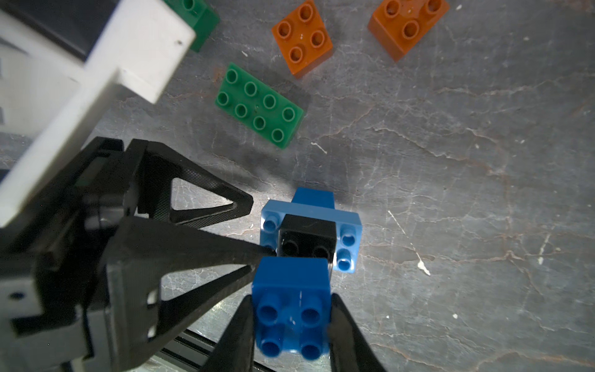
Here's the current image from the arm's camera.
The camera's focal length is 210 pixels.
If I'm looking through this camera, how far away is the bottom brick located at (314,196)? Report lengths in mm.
approx. 167 mm
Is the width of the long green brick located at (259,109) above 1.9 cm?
yes
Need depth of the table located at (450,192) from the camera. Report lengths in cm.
approx. 17 cm
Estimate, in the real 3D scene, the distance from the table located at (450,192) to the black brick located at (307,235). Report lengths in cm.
approx. 13 cm
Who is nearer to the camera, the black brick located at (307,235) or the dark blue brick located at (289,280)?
the dark blue brick
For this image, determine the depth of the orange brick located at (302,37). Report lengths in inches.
approx. 5 in
